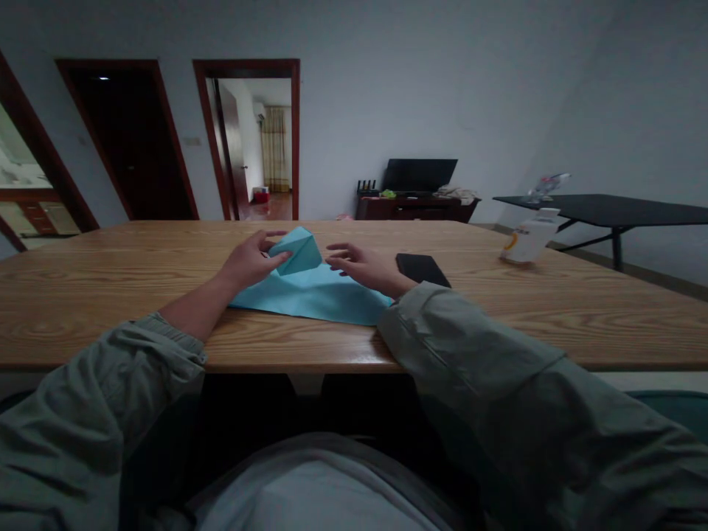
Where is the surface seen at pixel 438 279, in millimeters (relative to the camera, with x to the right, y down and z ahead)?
(144, 33, 473)

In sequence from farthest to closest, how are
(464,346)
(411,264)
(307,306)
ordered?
(411,264), (307,306), (464,346)

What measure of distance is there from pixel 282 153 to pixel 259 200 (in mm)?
2103

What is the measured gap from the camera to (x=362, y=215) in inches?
98.33

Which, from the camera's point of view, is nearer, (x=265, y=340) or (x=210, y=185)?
(x=265, y=340)

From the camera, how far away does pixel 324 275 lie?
0.460 m

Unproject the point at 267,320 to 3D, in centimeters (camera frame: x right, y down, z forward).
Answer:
(-12.7, 10.7, 31.7)

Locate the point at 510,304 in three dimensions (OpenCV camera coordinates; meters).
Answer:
(0.236, 0.082, 0.441)

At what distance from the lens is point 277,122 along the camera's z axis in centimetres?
420.4

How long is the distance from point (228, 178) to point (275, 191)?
3.062 m

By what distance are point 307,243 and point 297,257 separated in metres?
0.035

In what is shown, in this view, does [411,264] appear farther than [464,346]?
Yes

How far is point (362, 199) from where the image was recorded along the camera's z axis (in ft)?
8.007

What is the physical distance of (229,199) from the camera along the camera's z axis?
2.282 meters

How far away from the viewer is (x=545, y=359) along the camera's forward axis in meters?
0.257

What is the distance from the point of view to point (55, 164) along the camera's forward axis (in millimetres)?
1203

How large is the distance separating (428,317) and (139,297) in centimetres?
43.5

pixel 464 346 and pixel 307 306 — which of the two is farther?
pixel 307 306

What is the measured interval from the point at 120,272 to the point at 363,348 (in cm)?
50.0

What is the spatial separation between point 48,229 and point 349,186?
3.173 m

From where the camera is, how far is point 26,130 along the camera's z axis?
3.392ft

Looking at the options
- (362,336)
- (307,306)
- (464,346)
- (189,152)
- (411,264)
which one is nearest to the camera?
(464,346)

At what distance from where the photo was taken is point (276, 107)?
4.149 metres
